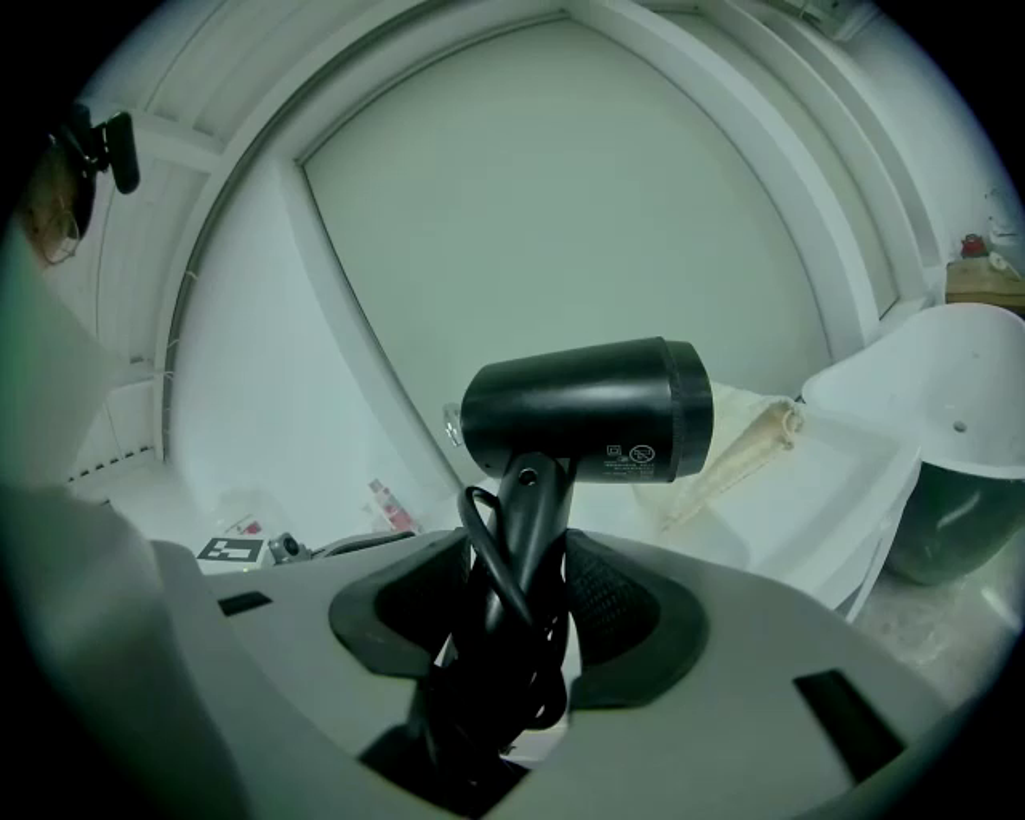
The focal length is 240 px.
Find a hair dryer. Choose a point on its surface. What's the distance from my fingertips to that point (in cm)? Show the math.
Where the fingertips would meet: at (500, 523), depth ≈ 10.7 cm
Hair dryer: at (585, 412), depth ≈ 11.4 cm
Forward = object depth - fingertip depth = 11.4 - 10.7 = 0.7 cm
Right of the fingertips ≈ 4.1 cm
Down from the fingertips ≈ -5.2 cm
Straight-line distance = √(forward² + right² + down²) = √(0.7² + 4.1² + (-5.2)²) = 6.7 cm
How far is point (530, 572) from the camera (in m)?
0.095
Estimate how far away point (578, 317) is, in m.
0.656
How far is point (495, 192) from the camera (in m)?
0.606
